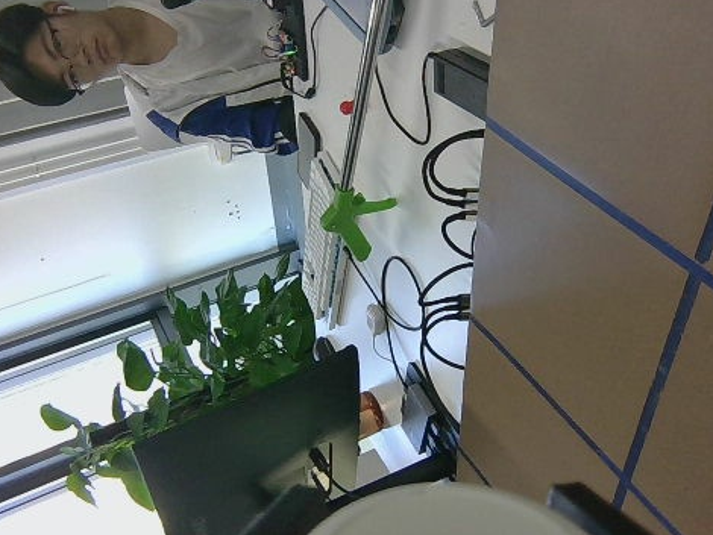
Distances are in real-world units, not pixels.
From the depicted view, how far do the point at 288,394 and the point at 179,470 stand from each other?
0.559 feet

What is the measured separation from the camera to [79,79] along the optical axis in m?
1.343

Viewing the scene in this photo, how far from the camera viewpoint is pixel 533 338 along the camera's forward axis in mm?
676

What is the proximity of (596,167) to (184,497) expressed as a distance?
73.0 cm

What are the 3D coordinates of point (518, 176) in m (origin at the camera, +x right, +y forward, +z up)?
(0.140, 0.607, 0.079)

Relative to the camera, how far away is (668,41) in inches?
16.52

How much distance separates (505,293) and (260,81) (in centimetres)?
101.3

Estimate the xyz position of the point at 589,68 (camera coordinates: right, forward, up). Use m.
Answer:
(0.164, 0.488, 0.140)

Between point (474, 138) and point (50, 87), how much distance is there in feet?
2.974

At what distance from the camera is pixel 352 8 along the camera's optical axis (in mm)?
895

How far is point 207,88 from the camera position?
1.512 m

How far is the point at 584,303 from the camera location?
0.582 m

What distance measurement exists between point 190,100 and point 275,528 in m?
1.493

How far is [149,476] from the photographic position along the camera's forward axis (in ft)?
3.005

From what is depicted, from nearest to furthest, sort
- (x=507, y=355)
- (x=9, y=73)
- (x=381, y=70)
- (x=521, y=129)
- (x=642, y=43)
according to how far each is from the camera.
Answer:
(x=642, y=43) → (x=521, y=129) → (x=507, y=355) → (x=381, y=70) → (x=9, y=73)

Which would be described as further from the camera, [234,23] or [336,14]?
[234,23]

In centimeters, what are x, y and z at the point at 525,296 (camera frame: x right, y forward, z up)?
(16.0, 66.2, -2.7)

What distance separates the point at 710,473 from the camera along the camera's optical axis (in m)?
0.514

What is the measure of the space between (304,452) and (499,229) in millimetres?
541

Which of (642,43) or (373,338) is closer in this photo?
(642,43)

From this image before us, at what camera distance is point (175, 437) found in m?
0.895

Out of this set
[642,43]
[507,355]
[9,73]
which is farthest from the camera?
[9,73]

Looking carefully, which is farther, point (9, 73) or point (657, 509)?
point (9, 73)
